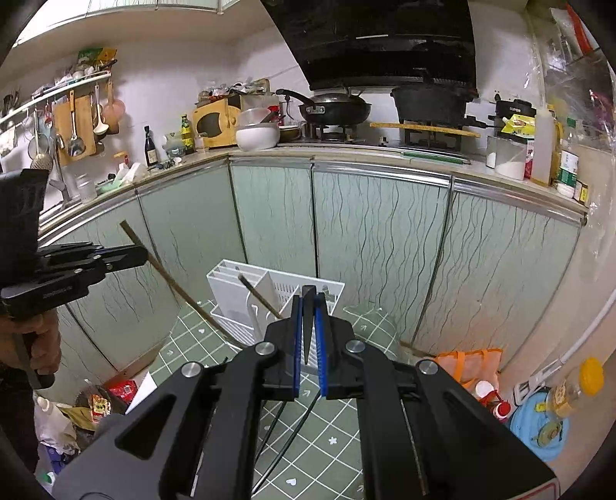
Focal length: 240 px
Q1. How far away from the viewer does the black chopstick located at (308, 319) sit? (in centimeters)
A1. Around 11.5 centimeters.

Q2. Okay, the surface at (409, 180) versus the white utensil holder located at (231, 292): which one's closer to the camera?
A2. It's the white utensil holder located at (231, 292).

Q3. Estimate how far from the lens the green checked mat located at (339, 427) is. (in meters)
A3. About 0.306 meters.

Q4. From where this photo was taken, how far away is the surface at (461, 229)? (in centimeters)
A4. 53.0 centimeters, roughly.

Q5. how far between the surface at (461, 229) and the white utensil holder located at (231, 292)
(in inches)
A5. Roughly 22.6 inches in a straight line.

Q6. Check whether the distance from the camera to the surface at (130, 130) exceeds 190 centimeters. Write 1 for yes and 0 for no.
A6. 0

